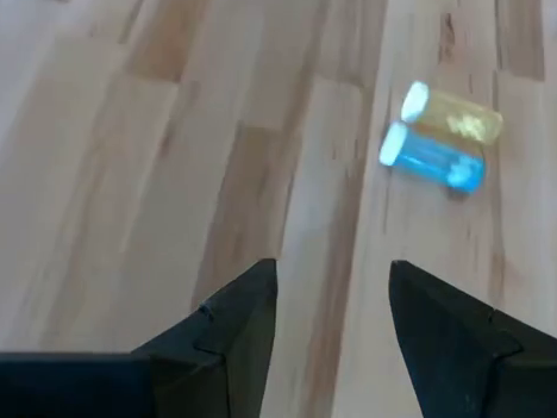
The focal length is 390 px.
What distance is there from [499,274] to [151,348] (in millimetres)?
236

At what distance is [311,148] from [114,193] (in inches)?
4.89

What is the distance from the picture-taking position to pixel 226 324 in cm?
6.8

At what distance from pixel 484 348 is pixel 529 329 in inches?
0.47

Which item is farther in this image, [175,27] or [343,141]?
[175,27]

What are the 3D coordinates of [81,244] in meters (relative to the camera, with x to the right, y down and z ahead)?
(-0.111, 0.020, 0.226)

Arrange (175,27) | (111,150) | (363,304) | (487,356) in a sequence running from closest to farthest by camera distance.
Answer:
(487,356), (363,304), (111,150), (175,27)

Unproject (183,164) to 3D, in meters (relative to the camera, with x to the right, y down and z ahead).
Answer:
(-0.058, -0.027, 0.245)

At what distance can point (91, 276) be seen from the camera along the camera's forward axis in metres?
0.220

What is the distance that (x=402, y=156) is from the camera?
23.8 cm

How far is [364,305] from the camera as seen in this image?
0.224 m

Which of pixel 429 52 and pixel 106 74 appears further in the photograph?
pixel 429 52

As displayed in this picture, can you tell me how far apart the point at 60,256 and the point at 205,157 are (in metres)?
0.099

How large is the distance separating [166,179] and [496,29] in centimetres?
28.1

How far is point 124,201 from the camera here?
0.235 meters

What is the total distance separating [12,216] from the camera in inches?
8.98

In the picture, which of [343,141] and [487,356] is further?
[343,141]

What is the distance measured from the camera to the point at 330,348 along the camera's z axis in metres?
0.215

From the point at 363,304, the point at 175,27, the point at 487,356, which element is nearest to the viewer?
the point at 487,356

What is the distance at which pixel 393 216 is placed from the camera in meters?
0.242

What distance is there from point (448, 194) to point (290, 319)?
132mm

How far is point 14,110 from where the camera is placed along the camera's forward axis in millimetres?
249

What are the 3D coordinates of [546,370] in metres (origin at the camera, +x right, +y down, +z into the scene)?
(0.035, 0.021, 0.047)
